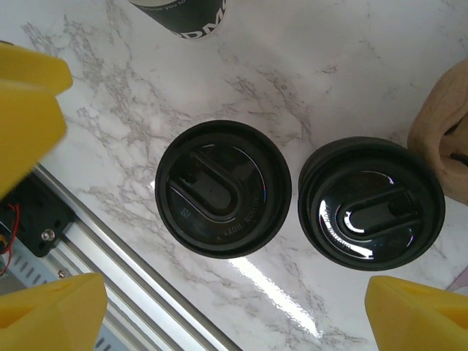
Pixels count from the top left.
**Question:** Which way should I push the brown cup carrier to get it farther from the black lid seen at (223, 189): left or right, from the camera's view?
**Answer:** right

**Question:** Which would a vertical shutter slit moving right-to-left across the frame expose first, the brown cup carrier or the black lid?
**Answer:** the brown cup carrier

